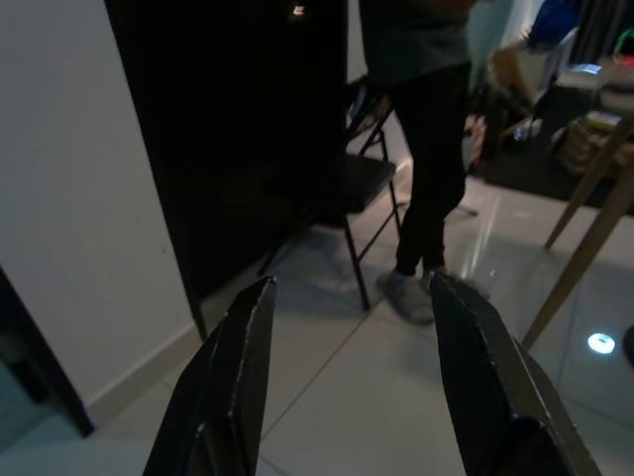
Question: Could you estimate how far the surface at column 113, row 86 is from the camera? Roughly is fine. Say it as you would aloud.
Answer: Thirty inches

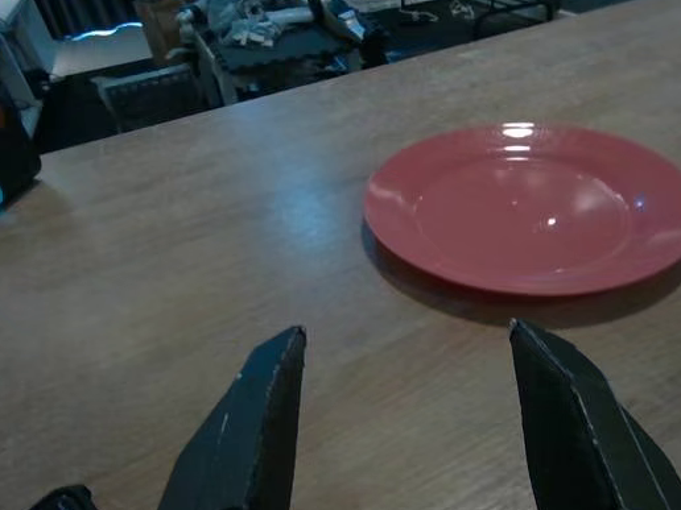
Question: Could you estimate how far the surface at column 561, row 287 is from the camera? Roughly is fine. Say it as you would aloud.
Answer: Ten inches

